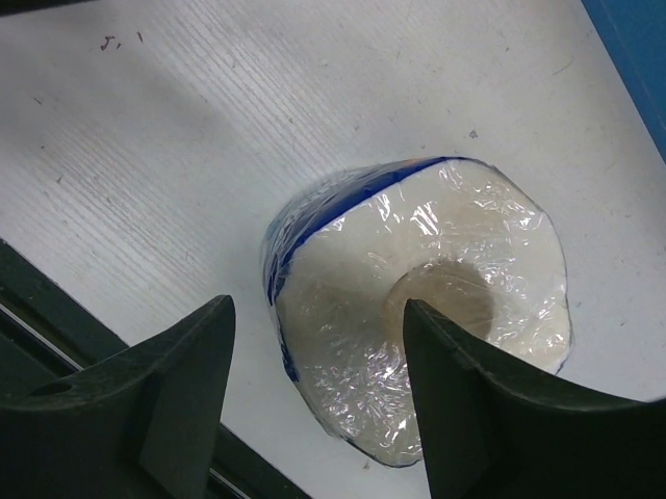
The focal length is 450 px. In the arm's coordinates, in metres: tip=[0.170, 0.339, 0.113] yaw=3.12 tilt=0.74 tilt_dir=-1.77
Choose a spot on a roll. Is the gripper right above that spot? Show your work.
Roll: at (423, 229)
Going straight down, the gripper lands at: (317, 303)
Offset right in the image ≈ 0.033 m
Offset up in the image ≈ 0.026 m
Image right, in the arm's axes = (cos(yaw), sin(yaw)) = (cos(3.12), sin(3.12)) = (-1.000, 0.022)
Image up, in the arm's axes = (-sin(yaw), cos(yaw)) = (-0.022, -1.000)
Move = offset right × image right + offset up × image up = 0.033 × (-1.000, 0.022) + 0.026 × (-0.022, -1.000) = (-0.034, -0.025) m
Goal = tip + move = (0.170, 0.339) + (-0.034, -0.025) = (0.136, 0.314) m
Distance to move = √((-0.034)² + (-0.025)²) = 0.042 m
Lined up (within 0.02 m)? 0.042 ≥ 0.02, so no
